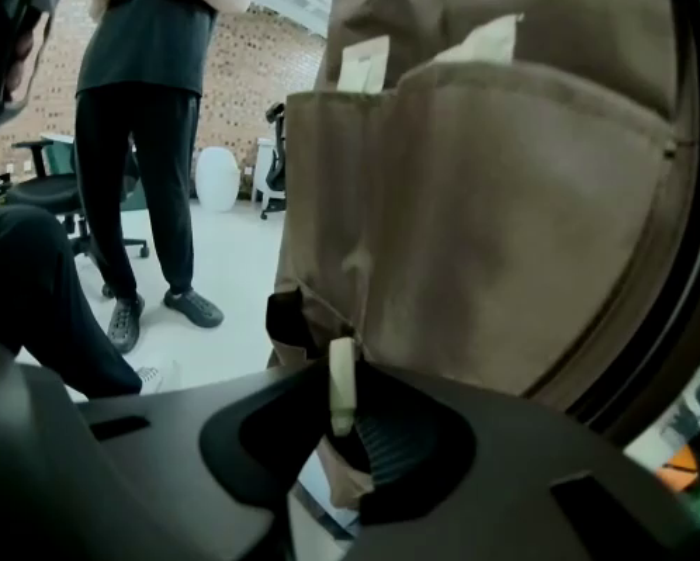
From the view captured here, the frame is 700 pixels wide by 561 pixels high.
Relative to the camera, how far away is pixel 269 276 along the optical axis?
1.293 metres

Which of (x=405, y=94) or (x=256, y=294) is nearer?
(x=405, y=94)

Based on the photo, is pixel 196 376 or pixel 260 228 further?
pixel 260 228

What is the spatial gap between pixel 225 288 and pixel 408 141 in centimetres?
121.9

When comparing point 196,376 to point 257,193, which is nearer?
point 196,376

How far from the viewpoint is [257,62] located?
5.553 ft

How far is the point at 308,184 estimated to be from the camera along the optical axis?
0.157 m

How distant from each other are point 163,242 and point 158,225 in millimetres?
67

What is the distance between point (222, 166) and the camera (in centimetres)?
193.4

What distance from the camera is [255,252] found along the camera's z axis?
4.984ft

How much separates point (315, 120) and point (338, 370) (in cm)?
15.2

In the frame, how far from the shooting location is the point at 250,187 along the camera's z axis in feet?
8.852

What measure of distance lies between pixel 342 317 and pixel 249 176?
123.60 inches

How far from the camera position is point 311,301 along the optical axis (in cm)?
24.2

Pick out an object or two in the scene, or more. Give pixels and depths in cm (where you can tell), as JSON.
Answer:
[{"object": "floor", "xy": [235, 265], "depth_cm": 130.3}, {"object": "thin cream card", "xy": [340, 378], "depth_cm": 10.2}, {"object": "brown pocket", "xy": [515, 217]}]

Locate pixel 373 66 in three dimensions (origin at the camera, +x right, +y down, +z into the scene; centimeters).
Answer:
(1.6, -13.7, 9.7)

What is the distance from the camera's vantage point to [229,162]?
1946 millimetres

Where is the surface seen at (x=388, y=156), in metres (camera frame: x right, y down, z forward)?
(0.022, -0.067, 0.103)
